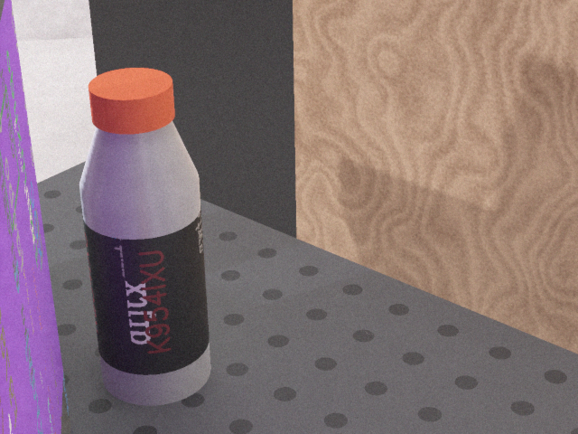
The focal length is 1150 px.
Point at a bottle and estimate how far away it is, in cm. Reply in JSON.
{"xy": [144, 241], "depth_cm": 41.7}
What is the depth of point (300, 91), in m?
0.790
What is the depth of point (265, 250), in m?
0.557
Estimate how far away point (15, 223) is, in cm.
32.0
